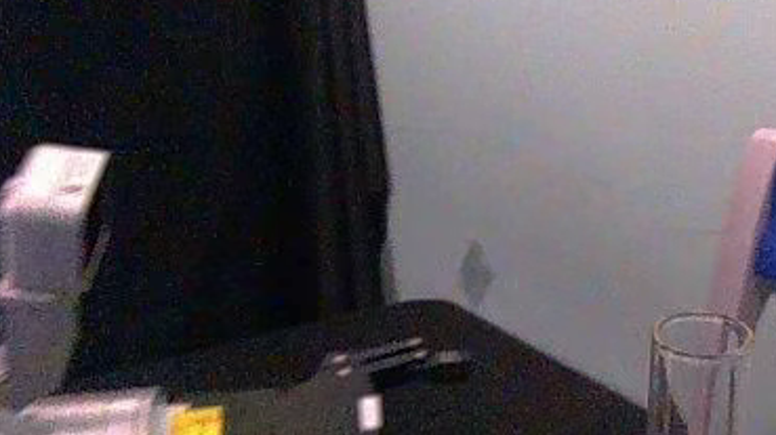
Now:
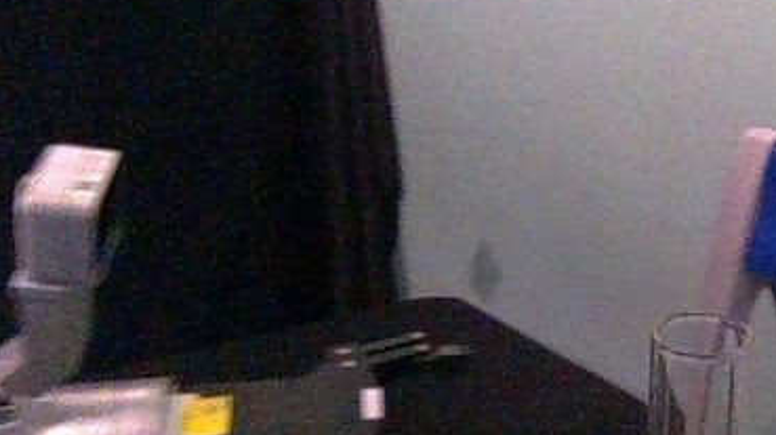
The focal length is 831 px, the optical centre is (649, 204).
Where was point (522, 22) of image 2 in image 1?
[515, 19]
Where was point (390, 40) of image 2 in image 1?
[377, 39]
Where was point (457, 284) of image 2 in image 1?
[447, 287]
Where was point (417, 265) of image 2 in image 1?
[404, 268]
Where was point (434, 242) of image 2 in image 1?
[424, 244]
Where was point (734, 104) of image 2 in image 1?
[736, 103]
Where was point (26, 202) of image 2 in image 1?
[9, 207]
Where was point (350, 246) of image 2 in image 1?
[338, 249]
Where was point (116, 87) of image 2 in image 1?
[96, 88]
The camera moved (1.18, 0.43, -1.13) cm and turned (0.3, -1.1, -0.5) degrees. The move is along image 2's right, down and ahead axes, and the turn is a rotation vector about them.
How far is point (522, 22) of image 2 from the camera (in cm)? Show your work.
Same point in image 1: (515, 19)
Lens distortion: small
With the camera's turn undone = (515, 19) rotated by (-0.3, 1.1, 0.5) degrees = (533, 23)
Disparity in x = 533 - 522 = 11 px
Pixels from centre = 533 - 649 = -116 px
Depth = (focal length * move right - pixels from centre * move ahead) / disparity = (831 * 1.18 - (-116) * (-1.13)) / 11 = (980.58 - 131.08) / 11 = 849.5 / 11 = 77.2 cm
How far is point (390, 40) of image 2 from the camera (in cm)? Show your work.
Same point in image 1: (377, 39)
Lens distortion: small
With the camera's turn undone = (377, 39) rotated by (-0.3, 1.1, 0.5) degrees = (396, 42)
Disparity in x = 396 - 390 = 6 px, too small to triangulate
Depth: about 98.4 cm
